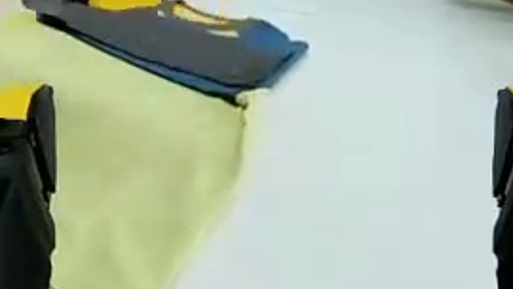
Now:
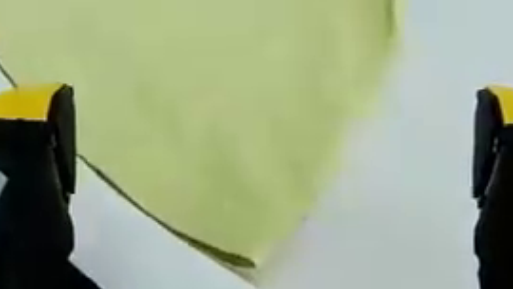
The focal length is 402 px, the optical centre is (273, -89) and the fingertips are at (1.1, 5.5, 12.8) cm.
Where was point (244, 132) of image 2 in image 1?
[117, 232]
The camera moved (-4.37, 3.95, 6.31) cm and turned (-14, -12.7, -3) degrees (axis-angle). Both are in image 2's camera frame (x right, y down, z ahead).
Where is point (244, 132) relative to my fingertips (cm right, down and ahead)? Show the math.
In image 1: (117, 232)
Lens distortion: too large to triangulate
Depth ≈ 16.1 cm
Right of the camera ≈ -1.3 cm
Down from the camera ≈ 9.9 cm
From the fingertips = (right, down, depth) - fingertips = (-1.3, 9.9, 16.1) - (1.1, 5.5, 12.8) = (-2.4, 4.4, 3.3) cm
Between the fingers? no
